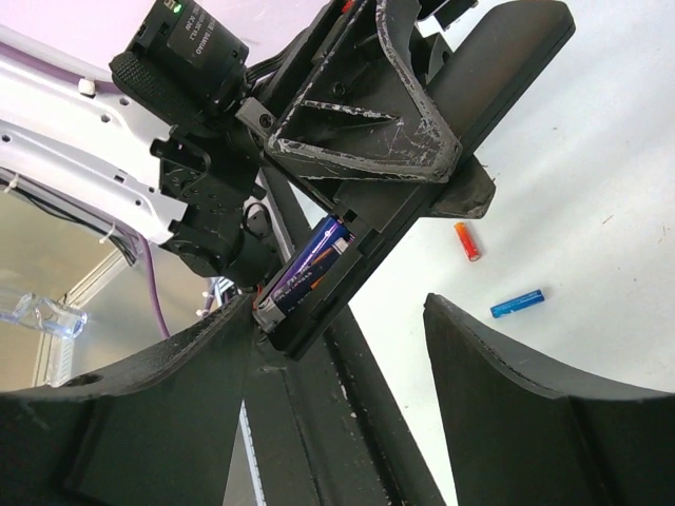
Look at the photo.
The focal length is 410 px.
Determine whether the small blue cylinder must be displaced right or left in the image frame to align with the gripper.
left
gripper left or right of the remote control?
left
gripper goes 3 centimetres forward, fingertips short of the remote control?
yes
